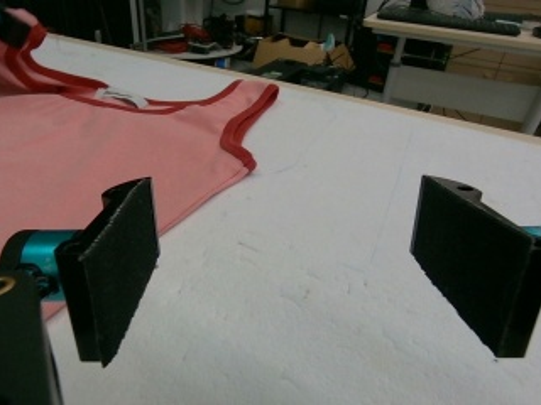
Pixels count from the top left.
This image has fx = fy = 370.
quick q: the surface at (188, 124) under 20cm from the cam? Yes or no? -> No.
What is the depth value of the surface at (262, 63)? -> 230.7cm.
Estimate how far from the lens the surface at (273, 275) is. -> 17.8cm.
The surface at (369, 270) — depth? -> 18.8cm.
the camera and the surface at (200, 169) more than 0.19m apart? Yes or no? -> Yes.
